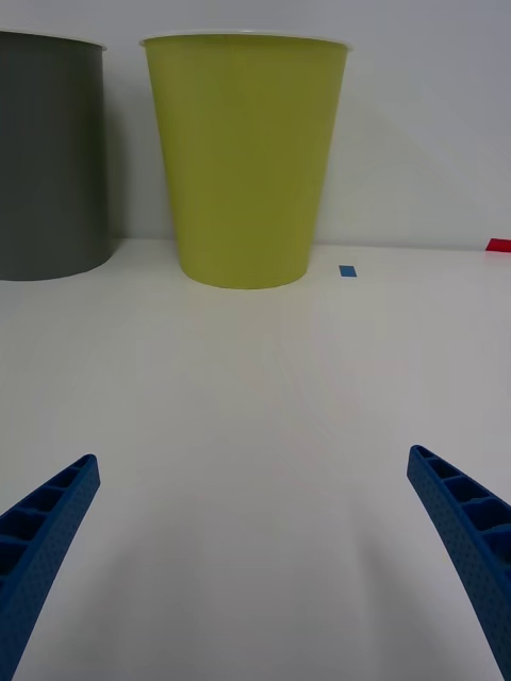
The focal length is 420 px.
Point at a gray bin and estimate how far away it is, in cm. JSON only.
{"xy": [48, 161], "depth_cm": 41.8}
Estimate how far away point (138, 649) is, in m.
0.159
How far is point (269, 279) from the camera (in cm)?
45.9
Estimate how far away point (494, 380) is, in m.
0.322
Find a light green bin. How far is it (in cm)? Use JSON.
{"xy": [248, 161], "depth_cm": 38.4}
